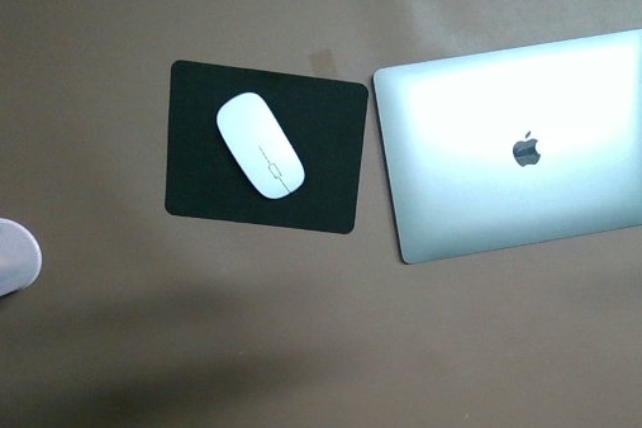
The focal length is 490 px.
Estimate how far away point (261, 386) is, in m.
0.574
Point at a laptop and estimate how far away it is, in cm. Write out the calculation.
Location: (522, 146)
Opposite edges: (511, 50), (539, 241)
Apparent size = √((539 - 511)² + (241 - 50)²) = 193 px
True size ≈ 20.9 cm
Depth = focal length · true size / apparent size = 490 · 20.9 / 193 = 53.1 cm
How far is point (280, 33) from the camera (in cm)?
50.5
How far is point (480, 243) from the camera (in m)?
0.553
